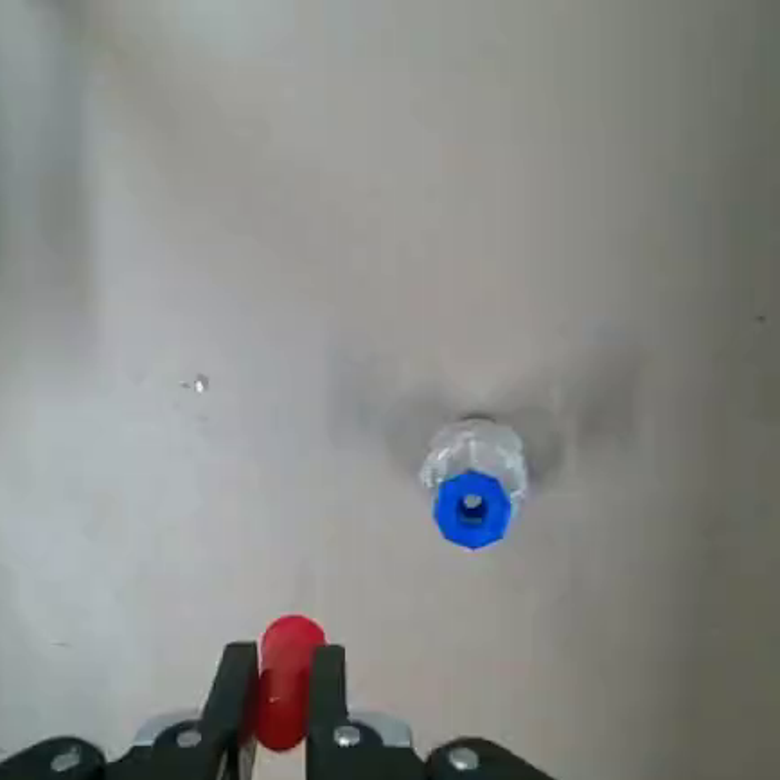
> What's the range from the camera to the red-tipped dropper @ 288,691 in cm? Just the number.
14.1
